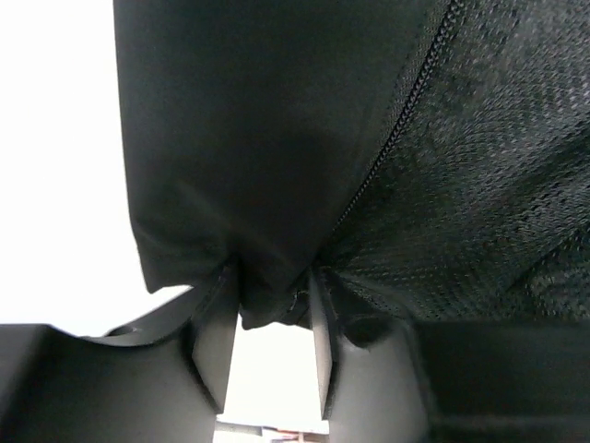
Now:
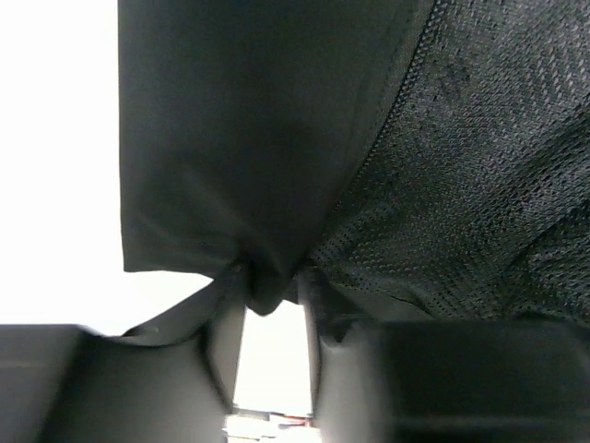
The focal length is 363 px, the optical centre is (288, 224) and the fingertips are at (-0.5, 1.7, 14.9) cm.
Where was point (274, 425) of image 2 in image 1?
[266, 440]
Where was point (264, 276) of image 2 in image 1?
[253, 287]
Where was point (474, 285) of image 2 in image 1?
[470, 305]
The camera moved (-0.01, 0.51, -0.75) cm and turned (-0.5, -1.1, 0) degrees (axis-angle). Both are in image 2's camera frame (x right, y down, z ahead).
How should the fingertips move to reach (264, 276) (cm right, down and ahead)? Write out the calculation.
In image 1: (253, 287)
Lens distortion: small
Without the rotation = (253, 287) rotated by (0.5, 1.1, 0) degrees = (260, 284)
Parallax in y = 284 - 276 = 8 px, too small to triangulate
Depth ≈ 14.5 cm
Right of the camera = (x - centre x) * depth / focal length = (264 - 288) * 14.5 / 363 = -1.0 cm
Down from the camera = (y - centre y) * depth / focal length = (276 - 224) * 14.5 / 363 = 2.1 cm
Offset = (right, down, depth) - fingertips = (-1.0, 2.1, 14.5) - (-0.5, 1.7, 14.9) = (-0.5, 0.4, -0.4) cm
Would the fingertips close on that exact spot? yes
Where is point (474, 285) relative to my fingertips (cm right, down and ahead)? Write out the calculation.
In image 1: (470, 305)
Lens distortion: small
Without the rotation = (470, 305) rotated by (0.5, 1.1, 0) degrees = (478, 302)
Parallax in y = 302 - 285 = 17 px
Pixels from centre = 302 - 224 = 78 px
Depth = (focal length * move down - pixels from centre * move ahead) / parallax = (363 * 0.51 - 78 * (-0.75)) / 17 = (185.13 - (-58.5)) / 17 = 243.63 / 17 = 14.3 cm
Right of the camera = (x - centre x) * depth / focal length = (474 - 288) * 14.3 / 363 = 7.3 cm
Down from the camera = (y - centre y) * depth / focal length = (285 - 224) * 14.3 / 363 = 2.4 cm
Offset = (right, down, depth) - fingertips = (7.3, 2.4, 14.3) - (-0.5, 1.7, 14.9) = (7.8, 0.7, -0.6) cm
Would the fingertips close on that exact spot? no
